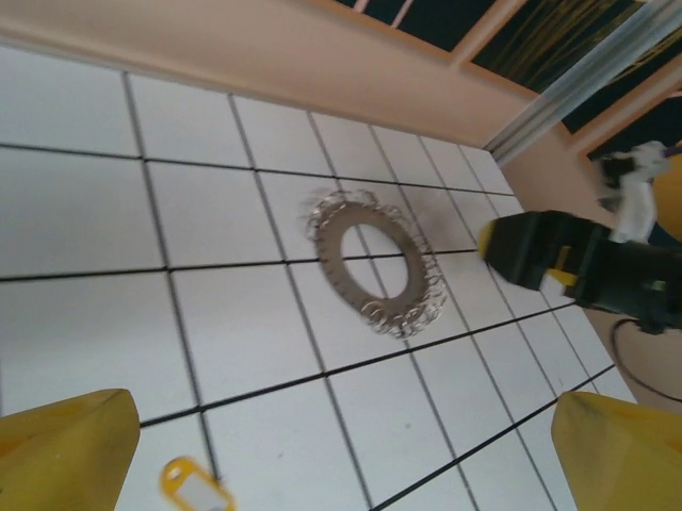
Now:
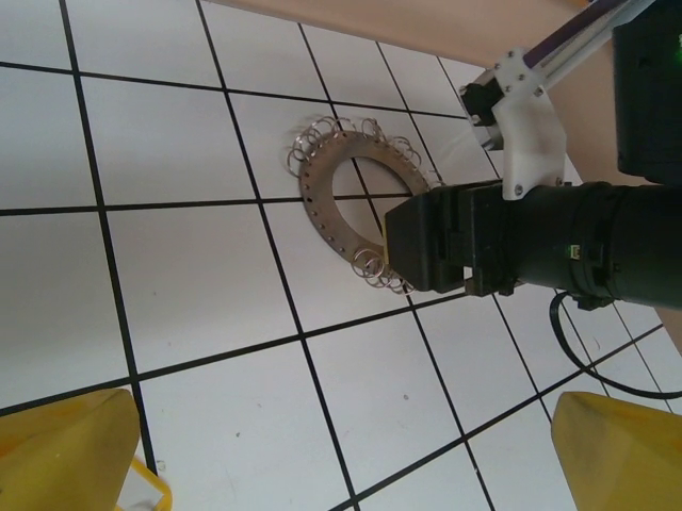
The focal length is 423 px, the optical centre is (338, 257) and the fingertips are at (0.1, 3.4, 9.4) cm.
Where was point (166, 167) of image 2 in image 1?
[213, 234]
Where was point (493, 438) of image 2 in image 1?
[480, 461]
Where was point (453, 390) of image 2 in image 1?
[446, 420]
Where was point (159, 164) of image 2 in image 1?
[208, 232]
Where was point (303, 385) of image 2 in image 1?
[328, 415]
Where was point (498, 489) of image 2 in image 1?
[486, 503]
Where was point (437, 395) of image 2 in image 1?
[433, 425]
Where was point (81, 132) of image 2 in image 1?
[148, 206]
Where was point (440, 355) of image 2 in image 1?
[435, 390]
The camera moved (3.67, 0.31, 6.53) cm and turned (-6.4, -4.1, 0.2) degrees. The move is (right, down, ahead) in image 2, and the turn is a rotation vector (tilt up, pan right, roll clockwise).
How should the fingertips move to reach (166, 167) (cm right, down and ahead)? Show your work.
Match in image 1: (213, 234)
Lens distortion: small
Corrected for the turn = (213, 234) rotated by (6.4, 4.1, -0.2) degrees = (244, 187)
Parallax in x = 244 - 166 = 78 px
Pixels from centre = 244 - 338 = -94 px
Depth = (focal length * move right - pixels from centre * move ahead) / parallax = (423 * 3.67 - (-94) * 6.53) / 78 = (1552.41 - (-613.82)) / 78 = 2166.23 / 78 = 27.8 cm
Right of the camera ≈ -11.4 cm
Down from the camera ≈ -6.0 cm
Offset = (right, down, depth) - fingertips = (-11.4, -6.0, 27.8) - (0.1, 3.4, 9.4) = (-11.5, -9.4, 18.4) cm
Between the fingers? no
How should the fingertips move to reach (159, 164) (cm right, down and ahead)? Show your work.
Match in image 1: (208, 232)
Lens distortion: small
Corrected for the turn = (208, 232) rotated by (6.4, 4.1, -0.2) degrees = (239, 185)
Parallax in x = 239 - 159 = 80 px
Pixels from centre = 239 - 338 = -99 px
Depth = (focal length * move right - pixels from centre * move ahead) / parallax = (423 * 3.67 - (-99) * 6.53) / 80 = (1552.41 - (-646.47)) / 80 = 2198.88 / 80 = 27.5 cm
Right of the camera ≈ -11.8 cm
Down from the camera ≈ -6.1 cm
Offset = (right, down, depth) - fingertips = (-11.8, -6.1, 27.5) - (0.1, 3.4, 9.4) = (-11.9, -9.5, 18.1) cm
Between the fingers? no
